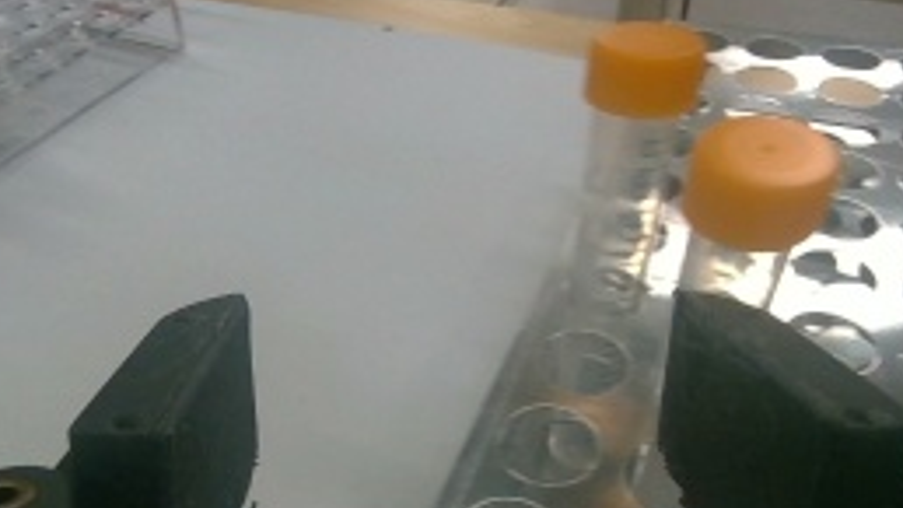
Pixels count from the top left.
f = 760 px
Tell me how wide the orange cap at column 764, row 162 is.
0.019 metres
